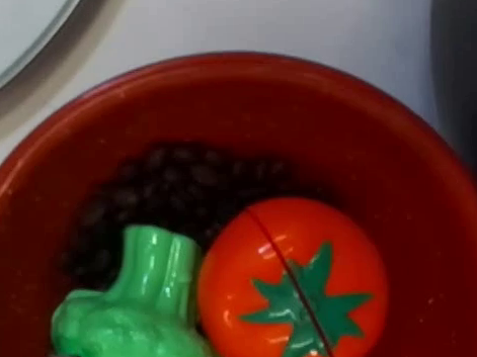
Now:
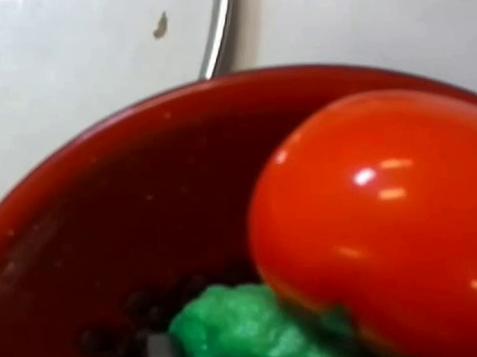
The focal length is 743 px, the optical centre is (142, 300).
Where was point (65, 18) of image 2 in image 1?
out of view
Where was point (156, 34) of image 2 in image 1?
out of view
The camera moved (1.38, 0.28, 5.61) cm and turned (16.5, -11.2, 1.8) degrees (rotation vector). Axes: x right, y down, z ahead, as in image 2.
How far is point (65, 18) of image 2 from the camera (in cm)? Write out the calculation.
In image 1: out of view, so can't triangulate
Depth ≈ 21.3 cm
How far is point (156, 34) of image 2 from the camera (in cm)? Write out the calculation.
In image 1: out of view, so can't triangulate
Depth ≈ 20.7 cm
